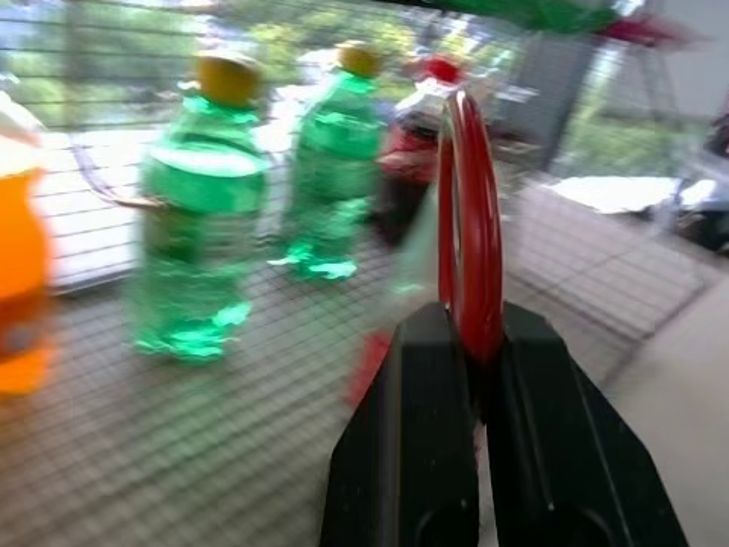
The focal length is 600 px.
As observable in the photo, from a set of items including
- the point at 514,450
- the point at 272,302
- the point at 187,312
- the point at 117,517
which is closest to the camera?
the point at 514,450

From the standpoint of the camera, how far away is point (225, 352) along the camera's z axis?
1.158 ft

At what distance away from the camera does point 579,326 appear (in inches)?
20.18

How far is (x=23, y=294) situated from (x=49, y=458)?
6.9 cm

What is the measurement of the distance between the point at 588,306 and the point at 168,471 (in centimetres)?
42.0

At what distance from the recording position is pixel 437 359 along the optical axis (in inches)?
2.91

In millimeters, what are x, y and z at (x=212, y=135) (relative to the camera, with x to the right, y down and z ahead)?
(-68, -63, 281)

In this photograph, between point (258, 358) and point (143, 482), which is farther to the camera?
point (258, 358)

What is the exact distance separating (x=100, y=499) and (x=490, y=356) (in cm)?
22.5

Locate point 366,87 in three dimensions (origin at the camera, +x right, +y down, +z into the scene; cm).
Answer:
(0.2, -12.0, 38.9)

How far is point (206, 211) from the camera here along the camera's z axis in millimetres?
290

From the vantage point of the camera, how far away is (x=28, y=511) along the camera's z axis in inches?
9.24

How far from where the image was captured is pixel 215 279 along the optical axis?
312mm

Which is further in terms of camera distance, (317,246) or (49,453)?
(317,246)

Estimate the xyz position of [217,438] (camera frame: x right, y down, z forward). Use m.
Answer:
(-0.070, 0.080, 0.293)

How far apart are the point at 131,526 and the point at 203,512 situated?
0.028 m

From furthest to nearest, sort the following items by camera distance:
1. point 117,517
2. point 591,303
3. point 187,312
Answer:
point 591,303 → point 187,312 → point 117,517

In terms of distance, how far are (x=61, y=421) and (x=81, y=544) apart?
0.217 feet

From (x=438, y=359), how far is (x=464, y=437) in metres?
0.012

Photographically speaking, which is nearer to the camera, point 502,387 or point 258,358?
point 502,387

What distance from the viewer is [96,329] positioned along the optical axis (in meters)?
0.336

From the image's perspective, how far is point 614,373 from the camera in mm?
465

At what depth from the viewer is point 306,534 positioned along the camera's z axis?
257mm
